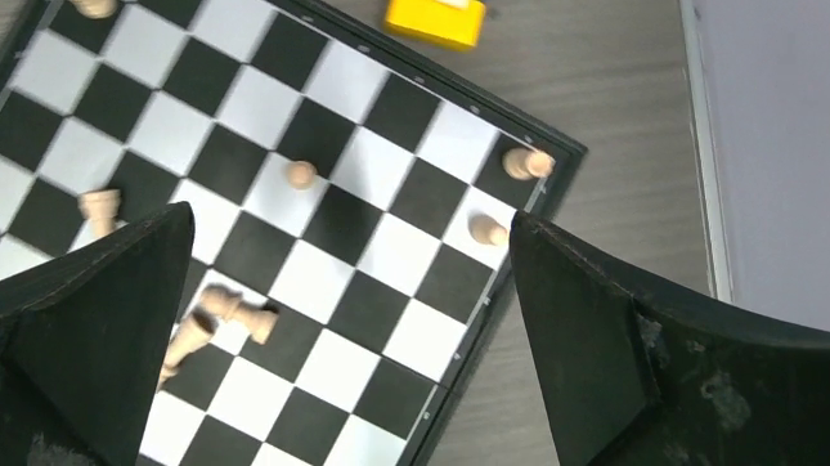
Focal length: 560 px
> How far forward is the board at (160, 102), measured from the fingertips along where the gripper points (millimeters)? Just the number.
135
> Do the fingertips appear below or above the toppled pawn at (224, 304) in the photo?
above
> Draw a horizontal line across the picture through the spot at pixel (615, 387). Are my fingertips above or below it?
above
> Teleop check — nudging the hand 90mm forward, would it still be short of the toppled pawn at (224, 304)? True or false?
false
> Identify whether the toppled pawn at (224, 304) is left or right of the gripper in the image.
left
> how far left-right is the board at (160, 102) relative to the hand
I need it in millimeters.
left by 106
